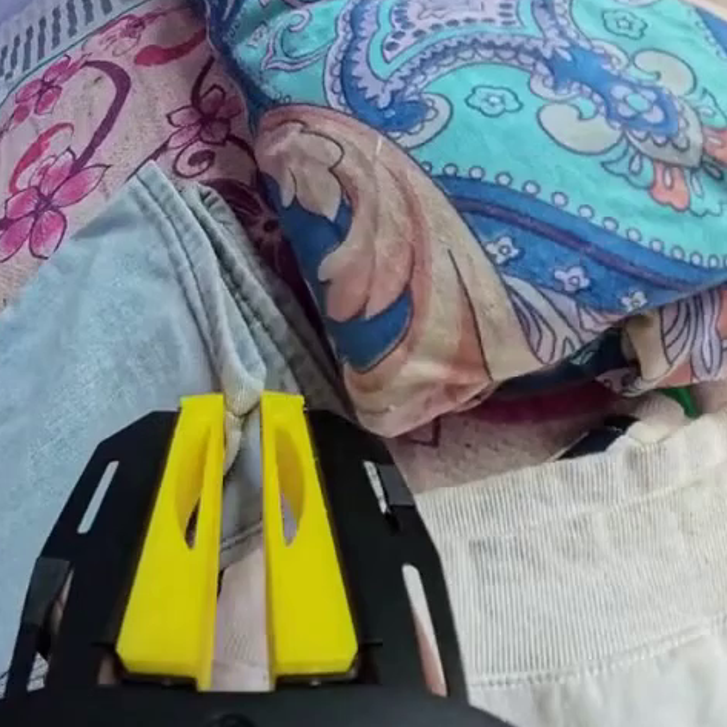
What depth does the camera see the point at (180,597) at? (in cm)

Estimated at 6.0 centimeters.

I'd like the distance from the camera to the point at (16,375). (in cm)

That's 22.5 centimeters.

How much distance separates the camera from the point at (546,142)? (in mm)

About 121 millimeters from the camera.

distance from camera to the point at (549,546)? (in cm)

15.1 centimeters.

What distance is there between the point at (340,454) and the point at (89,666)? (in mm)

Around 67 millimeters, point to point.

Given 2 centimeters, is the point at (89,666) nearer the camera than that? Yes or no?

No.

